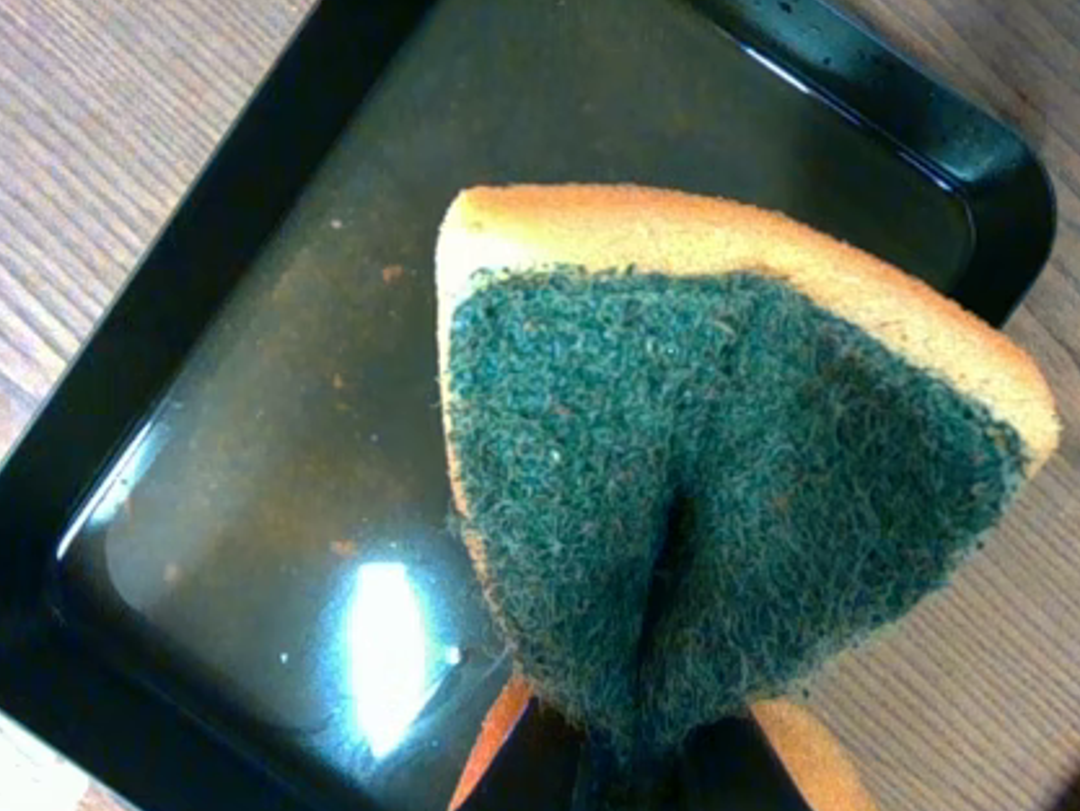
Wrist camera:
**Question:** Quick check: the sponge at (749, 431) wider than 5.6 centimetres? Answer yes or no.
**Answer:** no

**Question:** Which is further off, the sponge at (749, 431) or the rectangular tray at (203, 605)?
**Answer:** The rectangular tray is the more distant one.

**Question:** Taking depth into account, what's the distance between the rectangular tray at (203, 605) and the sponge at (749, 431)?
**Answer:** My estimate is 24.0 centimetres.

